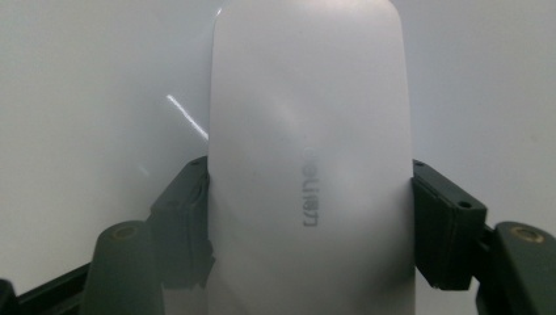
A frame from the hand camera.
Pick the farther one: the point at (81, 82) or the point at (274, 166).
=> the point at (81, 82)
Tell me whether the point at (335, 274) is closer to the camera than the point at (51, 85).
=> yes
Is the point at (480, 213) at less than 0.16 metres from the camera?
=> yes
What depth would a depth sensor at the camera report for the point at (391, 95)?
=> 0.085 metres
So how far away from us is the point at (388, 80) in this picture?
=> 0.085 metres
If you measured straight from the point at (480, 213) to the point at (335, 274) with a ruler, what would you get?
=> 0.040 metres
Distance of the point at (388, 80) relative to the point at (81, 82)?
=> 0.123 metres
